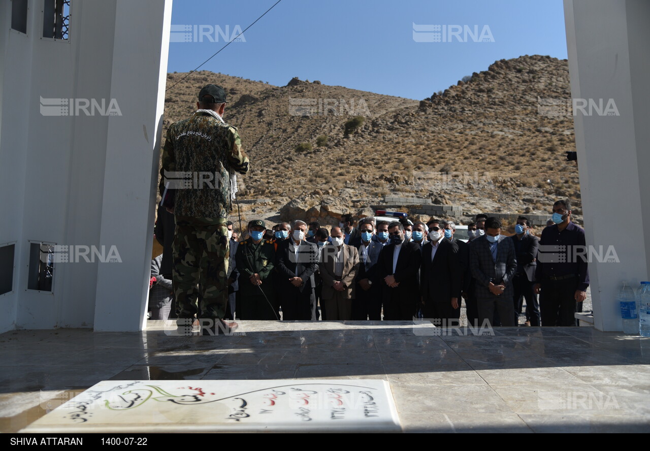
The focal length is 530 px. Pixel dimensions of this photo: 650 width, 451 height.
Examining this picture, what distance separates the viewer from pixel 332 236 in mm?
8125

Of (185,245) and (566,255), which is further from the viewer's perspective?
(566,255)

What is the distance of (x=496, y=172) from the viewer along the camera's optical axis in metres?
39.7

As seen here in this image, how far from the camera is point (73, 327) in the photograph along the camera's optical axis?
16.9ft

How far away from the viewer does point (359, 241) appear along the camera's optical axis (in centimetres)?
961

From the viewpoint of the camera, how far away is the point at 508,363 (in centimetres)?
389

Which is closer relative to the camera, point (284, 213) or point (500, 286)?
point (500, 286)

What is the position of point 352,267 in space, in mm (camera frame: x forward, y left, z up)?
(7602, -391, -610)

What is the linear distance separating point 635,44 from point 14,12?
596cm

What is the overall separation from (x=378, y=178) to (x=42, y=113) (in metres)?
35.1

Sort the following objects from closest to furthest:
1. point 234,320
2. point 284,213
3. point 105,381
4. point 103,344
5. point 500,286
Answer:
1. point 105,381
2. point 103,344
3. point 234,320
4. point 500,286
5. point 284,213

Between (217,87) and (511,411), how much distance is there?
11.9 feet

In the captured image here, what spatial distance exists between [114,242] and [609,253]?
477 centimetres

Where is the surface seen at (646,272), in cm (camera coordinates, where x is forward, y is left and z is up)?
(518, -315, -46)

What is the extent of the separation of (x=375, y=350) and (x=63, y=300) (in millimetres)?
3084

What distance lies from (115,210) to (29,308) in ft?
4.29

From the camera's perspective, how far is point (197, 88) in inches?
2785

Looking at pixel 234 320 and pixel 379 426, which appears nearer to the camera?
pixel 379 426

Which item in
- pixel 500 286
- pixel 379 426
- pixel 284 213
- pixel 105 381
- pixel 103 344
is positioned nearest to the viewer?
pixel 379 426

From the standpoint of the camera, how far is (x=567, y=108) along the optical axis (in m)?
53.1

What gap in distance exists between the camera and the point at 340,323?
5.57 meters

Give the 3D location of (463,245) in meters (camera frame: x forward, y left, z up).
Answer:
(7.32, -1.92, -0.27)

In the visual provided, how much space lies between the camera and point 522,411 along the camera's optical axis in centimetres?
282
